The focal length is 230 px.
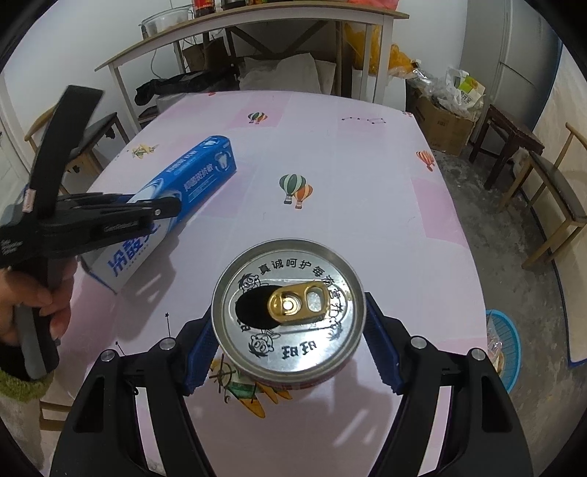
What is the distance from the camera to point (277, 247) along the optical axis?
0.103m

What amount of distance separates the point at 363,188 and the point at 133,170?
0.354m

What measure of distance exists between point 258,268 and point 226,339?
34 millimetres

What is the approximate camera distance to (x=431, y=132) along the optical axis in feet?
3.320

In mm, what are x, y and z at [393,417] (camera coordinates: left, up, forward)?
(-72, -122, 110)

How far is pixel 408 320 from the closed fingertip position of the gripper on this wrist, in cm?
9.6

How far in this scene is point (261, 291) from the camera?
90 mm

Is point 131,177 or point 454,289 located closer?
point 454,289

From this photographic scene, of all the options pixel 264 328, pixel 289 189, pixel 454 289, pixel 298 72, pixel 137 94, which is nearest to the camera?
pixel 264 328

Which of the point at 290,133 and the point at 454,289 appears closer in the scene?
the point at 454,289

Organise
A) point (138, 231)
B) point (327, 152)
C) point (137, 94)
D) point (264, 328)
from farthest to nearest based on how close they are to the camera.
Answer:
point (137, 94), point (327, 152), point (138, 231), point (264, 328)

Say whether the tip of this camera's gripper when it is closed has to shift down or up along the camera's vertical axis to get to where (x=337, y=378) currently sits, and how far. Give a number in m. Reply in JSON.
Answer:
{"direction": "down", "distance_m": 0.057}

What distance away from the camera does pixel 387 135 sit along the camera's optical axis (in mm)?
308

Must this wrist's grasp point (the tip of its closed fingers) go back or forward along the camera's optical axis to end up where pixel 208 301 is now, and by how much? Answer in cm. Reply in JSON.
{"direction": "forward", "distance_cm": 4.2}

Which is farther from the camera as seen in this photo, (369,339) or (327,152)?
(327,152)

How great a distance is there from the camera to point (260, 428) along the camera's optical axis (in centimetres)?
11.3

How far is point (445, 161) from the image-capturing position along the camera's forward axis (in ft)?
3.366

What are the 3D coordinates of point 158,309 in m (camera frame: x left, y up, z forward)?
(0.116, -0.059, 0.167)

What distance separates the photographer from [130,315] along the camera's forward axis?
0.162 meters

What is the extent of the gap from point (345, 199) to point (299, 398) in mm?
189

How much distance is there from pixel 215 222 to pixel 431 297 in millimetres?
214

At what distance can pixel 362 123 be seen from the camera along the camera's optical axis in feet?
1.084

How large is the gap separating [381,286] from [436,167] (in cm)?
22.6

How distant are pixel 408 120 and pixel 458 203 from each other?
74.7cm

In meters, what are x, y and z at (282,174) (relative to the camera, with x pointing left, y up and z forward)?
(0.010, 0.078, 0.255)

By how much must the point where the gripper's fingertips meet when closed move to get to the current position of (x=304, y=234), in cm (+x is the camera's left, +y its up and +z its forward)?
(-1.1, 4.3, 7.5)

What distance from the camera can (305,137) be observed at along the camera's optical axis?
30.4cm
